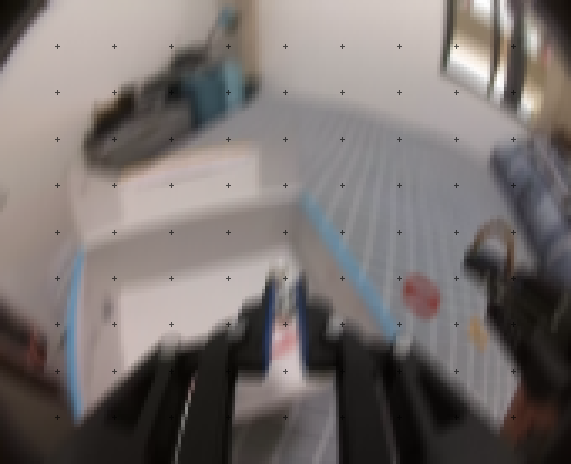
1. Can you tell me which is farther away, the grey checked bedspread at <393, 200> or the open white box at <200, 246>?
The grey checked bedspread
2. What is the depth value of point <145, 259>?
276 mm
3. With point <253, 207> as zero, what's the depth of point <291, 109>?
647 mm
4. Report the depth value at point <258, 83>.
1063 mm
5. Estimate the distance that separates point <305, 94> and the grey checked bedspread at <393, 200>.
841 mm
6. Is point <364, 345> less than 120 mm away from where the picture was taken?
Yes
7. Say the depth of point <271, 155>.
409 mm
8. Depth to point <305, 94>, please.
1023 mm
